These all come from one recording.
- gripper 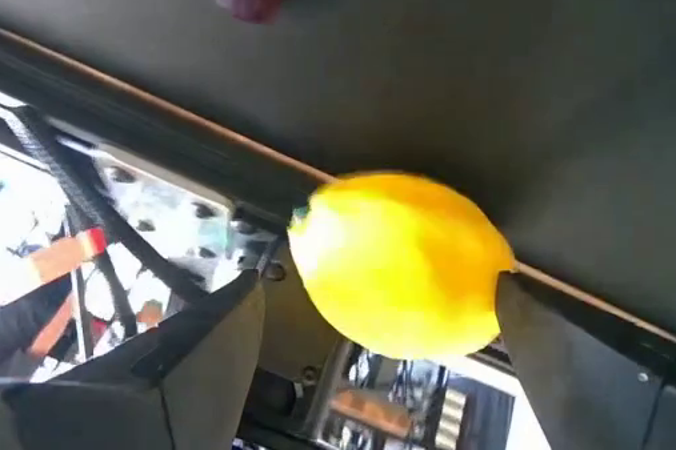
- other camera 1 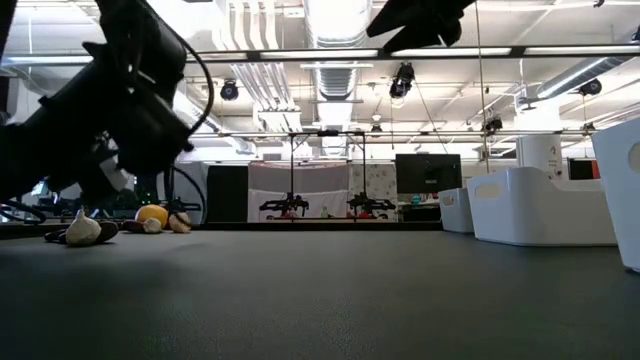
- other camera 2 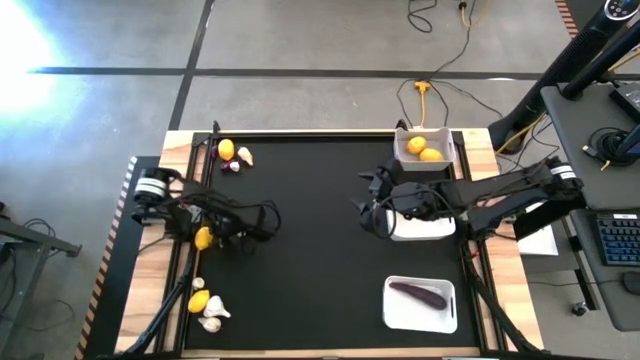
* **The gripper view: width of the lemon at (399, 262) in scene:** 5.4 cm
